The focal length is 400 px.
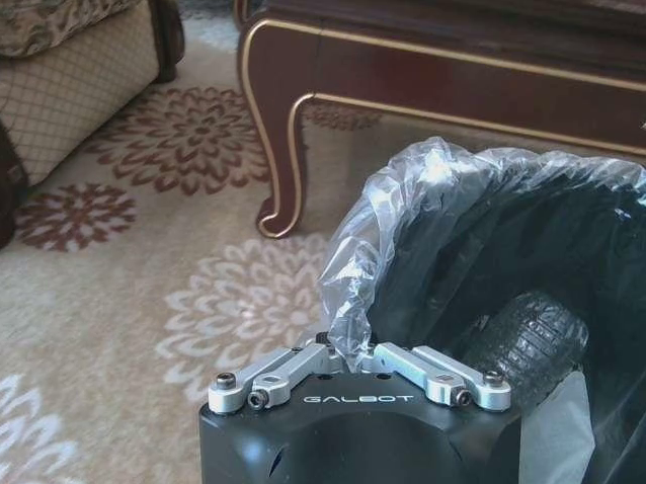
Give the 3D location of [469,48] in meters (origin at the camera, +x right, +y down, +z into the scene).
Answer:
(0.200, -0.264, 0.544)

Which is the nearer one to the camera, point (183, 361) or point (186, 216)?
point (183, 361)

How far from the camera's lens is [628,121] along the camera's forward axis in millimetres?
589

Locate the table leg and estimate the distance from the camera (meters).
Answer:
[277,151], 0.694 meters

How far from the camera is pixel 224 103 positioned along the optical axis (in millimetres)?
1248

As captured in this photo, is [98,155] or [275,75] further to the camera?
[98,155]

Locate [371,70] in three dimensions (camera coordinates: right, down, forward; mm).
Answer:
(70, -249, 581)

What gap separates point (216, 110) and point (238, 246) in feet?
1.96

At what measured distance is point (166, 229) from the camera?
0.81 meters

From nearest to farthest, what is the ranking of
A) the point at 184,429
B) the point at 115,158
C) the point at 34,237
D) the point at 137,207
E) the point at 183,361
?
the point at 184,429
the point at 183,361
the point at 34,237
the point at 137,207
the point at 115,158

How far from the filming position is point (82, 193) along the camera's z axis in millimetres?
857

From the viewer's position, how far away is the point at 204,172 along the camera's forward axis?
966 mm

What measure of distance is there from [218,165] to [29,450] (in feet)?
2.25

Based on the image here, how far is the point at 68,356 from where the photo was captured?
0.58 metres

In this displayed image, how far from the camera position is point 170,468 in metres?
0.49

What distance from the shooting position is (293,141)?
0.68 metres

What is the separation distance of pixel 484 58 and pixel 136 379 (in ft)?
2.20

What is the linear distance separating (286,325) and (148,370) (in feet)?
0.72
